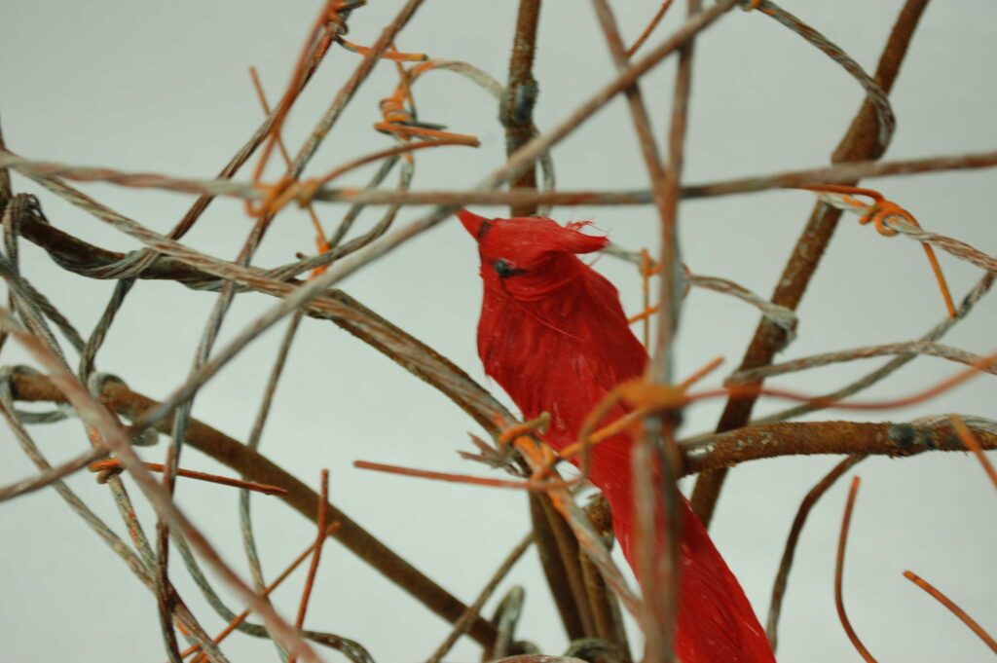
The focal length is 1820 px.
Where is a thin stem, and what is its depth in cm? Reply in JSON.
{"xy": [794, 541], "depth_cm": 47.6}
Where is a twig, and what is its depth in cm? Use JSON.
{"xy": [273, 477], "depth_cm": 48.1}
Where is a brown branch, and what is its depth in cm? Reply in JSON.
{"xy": [321, 310], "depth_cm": 36.9}
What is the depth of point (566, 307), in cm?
40.3
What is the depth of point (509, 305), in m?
0.405
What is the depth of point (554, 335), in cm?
40.6
